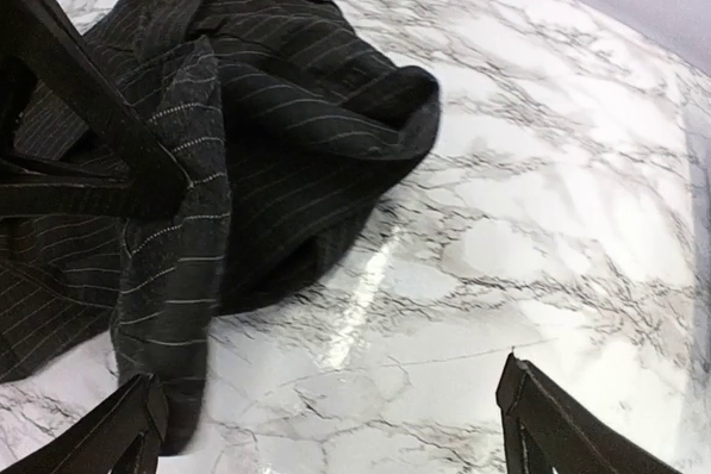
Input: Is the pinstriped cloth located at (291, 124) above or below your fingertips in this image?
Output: Above
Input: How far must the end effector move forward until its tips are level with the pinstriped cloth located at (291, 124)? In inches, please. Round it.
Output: 6
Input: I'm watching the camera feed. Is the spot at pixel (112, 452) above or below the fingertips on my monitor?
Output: Below
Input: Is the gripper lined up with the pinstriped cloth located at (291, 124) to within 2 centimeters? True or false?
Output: False
